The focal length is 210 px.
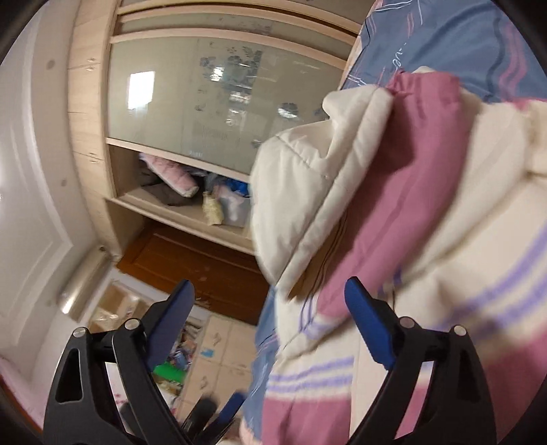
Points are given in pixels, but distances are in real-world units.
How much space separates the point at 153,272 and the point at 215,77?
199.5cm

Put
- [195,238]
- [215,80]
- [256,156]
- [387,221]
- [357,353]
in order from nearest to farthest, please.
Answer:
1. [387,221]
2. [357,353]
3. [215,80]
4. [256,156]
5. [195,238]

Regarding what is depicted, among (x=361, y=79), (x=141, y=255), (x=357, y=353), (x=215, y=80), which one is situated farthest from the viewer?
(x=141, y=255)

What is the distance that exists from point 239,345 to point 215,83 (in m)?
1.809

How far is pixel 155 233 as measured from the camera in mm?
2357

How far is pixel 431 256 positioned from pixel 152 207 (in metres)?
1.788

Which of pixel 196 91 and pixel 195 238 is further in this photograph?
pixel 195 238

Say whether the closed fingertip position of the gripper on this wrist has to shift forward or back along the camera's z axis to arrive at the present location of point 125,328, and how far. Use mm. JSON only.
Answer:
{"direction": "back", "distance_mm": 68}

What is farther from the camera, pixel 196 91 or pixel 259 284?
pixel 259 284

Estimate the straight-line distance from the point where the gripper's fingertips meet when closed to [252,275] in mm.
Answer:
2295

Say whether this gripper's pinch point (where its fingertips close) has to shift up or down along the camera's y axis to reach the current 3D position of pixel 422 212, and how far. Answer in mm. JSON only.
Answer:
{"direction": "up", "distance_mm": 44}

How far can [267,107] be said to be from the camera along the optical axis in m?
0.927

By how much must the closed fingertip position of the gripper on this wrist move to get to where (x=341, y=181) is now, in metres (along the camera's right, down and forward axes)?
(0.056, -0.071, 0.036)

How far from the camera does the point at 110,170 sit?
130.6cm

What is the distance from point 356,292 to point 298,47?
40.46 inches

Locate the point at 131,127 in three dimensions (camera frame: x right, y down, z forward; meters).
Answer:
(-0.896, -0.618, 1.038)

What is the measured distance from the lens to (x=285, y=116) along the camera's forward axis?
94.7 centimetres

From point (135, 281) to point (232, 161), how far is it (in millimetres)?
1851

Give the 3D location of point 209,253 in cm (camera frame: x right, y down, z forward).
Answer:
(-72.3, 34.7, 238.8)

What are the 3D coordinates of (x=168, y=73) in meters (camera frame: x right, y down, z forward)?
(-0.552, -0.806, 0.826)

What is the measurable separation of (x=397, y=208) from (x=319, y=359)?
209 mm

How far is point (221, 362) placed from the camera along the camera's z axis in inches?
53.07

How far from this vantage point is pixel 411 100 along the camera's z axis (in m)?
0.124

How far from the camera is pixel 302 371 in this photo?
0.829 feet

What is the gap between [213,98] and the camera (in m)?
0.920

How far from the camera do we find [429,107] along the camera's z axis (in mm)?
108

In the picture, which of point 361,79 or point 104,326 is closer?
point 361,79
